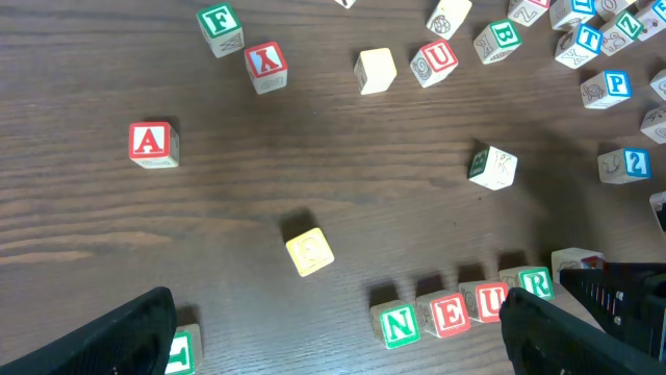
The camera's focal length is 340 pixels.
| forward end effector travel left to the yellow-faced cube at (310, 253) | 6 in. |
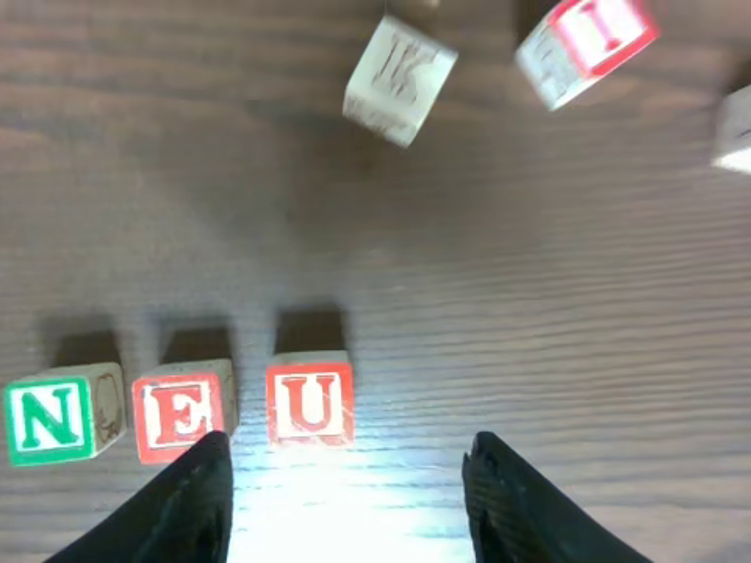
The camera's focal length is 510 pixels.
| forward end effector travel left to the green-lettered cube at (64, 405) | 3 in. |
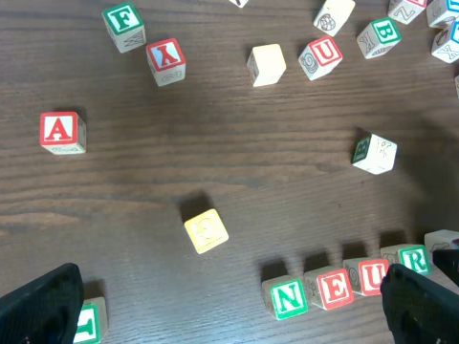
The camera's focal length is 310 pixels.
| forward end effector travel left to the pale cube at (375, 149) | 9 in. |
